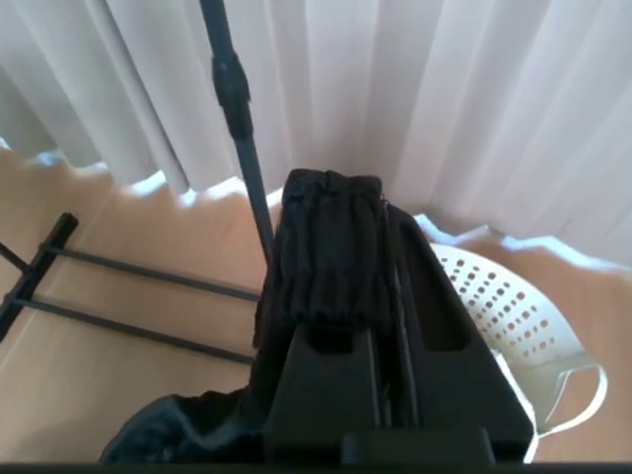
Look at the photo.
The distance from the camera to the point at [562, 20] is 68 cm.
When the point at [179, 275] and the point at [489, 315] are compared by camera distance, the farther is the point at [179, 275].
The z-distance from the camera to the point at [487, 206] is 114 cm.
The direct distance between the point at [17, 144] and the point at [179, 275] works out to 73 cm.
